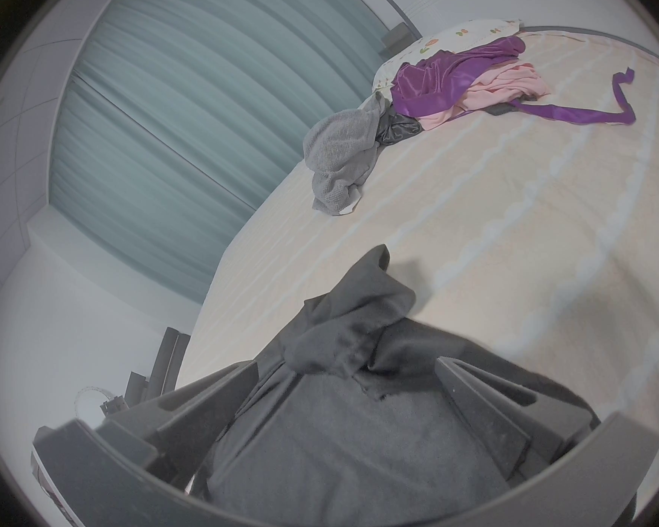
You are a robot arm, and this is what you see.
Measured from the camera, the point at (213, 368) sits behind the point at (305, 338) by 25.4 cm.
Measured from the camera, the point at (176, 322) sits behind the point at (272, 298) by 161.3 cm.
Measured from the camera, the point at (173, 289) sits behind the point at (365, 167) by 174.1 cm.
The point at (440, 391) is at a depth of 10.6 cm.
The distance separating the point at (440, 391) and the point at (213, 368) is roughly 52.7 cm.
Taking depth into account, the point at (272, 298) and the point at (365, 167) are 30.9 cm apart.
